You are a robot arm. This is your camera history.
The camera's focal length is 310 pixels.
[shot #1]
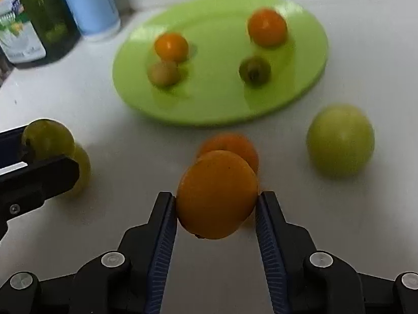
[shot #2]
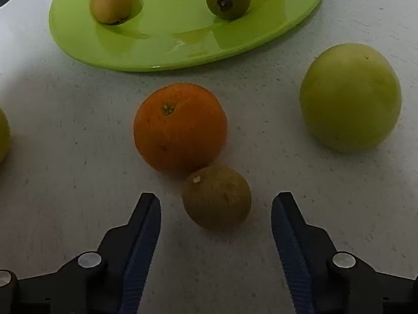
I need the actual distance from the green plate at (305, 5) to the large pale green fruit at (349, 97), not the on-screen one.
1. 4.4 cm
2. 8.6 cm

2. 8.6 cm

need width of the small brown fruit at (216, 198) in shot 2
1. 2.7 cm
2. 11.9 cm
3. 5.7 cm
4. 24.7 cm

1. 2.7 cm

